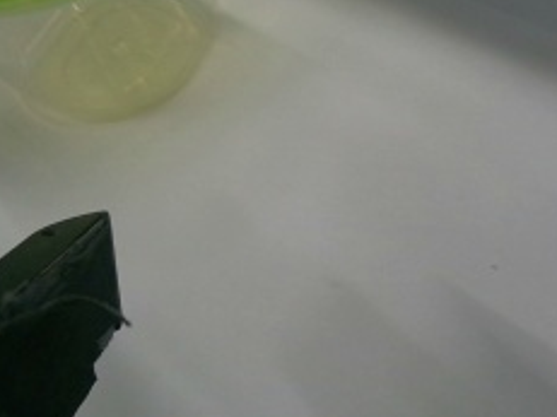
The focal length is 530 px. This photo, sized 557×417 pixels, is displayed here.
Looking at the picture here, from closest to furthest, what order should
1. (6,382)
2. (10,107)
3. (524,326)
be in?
(6,382), (524,326), (10,107)

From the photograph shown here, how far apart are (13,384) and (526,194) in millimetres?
128

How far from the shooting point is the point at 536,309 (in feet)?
0.41

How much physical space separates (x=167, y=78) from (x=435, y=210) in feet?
0.35

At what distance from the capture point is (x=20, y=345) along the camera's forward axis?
0.07 m

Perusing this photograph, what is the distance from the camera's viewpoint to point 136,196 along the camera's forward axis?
0.544 ft

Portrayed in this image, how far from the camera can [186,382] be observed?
13.3 cm

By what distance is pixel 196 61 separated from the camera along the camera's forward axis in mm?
193

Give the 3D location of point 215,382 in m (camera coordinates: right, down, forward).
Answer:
(-0.015, 0.043, 0.131)

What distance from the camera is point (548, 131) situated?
0.15 metres

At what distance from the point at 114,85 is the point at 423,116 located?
0.364 feet

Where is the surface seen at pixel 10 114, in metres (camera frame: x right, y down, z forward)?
(-0.097, -0.034, 0.197)

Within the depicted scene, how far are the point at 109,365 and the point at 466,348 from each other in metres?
0.09

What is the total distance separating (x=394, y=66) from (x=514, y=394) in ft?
0.35

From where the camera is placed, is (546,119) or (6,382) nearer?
(6,382)

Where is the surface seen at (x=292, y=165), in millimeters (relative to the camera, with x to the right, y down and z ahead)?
(5, -13, 161)

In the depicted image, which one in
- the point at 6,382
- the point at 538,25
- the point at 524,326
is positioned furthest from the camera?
the point at 538,25

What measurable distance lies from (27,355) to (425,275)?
0.10 m

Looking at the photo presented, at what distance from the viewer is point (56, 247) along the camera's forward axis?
7.8 cm

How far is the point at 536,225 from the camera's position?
0.14 meters

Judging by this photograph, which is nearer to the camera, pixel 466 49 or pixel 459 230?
pixel 459 230

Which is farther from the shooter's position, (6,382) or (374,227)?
(374,227)

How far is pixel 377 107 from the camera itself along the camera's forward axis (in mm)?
166
